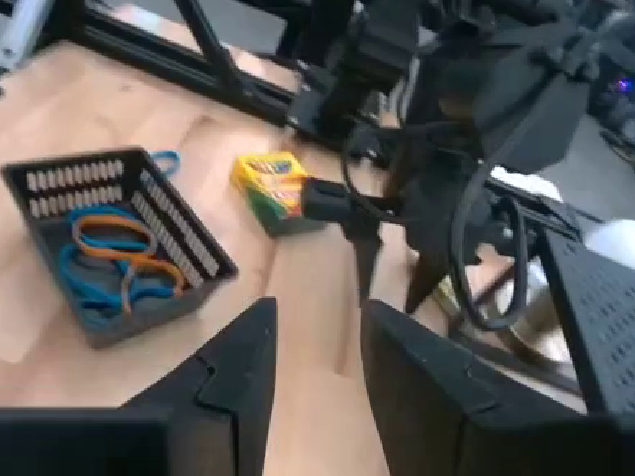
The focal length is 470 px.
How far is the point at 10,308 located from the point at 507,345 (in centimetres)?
43.6

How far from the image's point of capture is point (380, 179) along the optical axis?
0.609 metres

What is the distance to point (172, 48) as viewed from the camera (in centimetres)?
59.7

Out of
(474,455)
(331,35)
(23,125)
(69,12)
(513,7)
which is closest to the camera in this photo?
(474,455)

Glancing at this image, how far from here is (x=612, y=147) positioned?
4073mm

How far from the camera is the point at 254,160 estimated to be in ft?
1.600

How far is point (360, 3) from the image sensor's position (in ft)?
2.644

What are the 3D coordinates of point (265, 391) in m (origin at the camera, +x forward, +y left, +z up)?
(0.081, 0.009, -0.027)

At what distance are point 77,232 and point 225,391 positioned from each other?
1.126ft

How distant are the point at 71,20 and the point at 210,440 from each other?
25.41 inches

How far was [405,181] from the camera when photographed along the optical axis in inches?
14.02

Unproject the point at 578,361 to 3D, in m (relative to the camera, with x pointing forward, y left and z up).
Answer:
(0.280, -0.150, -0.072)

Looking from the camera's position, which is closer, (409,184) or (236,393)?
(236,393)

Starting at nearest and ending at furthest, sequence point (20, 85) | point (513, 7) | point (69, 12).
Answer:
point (513, 7) → point (20, 85) → point (69, 12)

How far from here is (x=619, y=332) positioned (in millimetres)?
307

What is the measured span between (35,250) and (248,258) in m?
0.173

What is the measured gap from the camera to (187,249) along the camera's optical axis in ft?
1.189

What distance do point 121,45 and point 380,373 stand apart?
2.011 ft

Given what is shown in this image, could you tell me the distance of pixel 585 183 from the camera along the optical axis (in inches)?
129.09

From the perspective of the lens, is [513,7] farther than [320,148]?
No

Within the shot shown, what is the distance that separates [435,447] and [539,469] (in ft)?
0.078

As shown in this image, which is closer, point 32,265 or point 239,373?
point 239,373

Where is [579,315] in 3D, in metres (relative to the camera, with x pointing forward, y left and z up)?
(0.305, -0.164, -0.049)
